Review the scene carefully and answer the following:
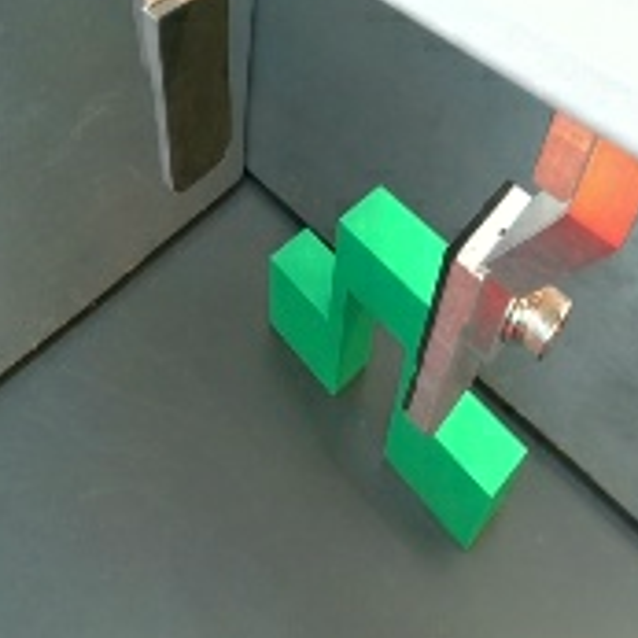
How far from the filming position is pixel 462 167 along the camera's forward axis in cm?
37.5

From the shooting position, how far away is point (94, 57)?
375 millimetres

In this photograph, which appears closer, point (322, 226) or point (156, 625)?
point (156, 625)

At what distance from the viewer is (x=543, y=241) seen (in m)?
0.101

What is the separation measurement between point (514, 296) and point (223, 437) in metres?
0.249

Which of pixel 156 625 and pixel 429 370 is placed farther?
pixel 156 625

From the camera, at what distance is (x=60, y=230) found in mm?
360

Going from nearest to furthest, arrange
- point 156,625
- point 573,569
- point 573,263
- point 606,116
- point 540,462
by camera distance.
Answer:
point 606,116 < point 573,263 < point 156,625 < point 573,569 < point 540,462

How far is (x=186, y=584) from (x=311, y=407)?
0.360 ft

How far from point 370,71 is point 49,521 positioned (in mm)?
297

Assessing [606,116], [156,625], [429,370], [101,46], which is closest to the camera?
[606,116]

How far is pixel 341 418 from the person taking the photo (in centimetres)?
34.9

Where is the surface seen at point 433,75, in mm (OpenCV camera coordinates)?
(72, -116, 388)

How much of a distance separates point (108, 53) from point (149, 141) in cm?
4.9

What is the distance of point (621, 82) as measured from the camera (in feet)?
0.224

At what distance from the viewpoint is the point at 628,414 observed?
326mm

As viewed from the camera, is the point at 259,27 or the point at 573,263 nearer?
the point at 573,263

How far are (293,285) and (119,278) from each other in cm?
12.6

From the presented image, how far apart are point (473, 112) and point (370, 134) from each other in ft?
0.222

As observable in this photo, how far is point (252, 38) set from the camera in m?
0.453

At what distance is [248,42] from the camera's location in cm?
44.8

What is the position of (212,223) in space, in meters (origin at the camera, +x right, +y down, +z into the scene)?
(-0.080, -0.053, 0.427)

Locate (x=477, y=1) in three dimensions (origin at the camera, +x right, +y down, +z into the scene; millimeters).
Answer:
(19, -29, 75)
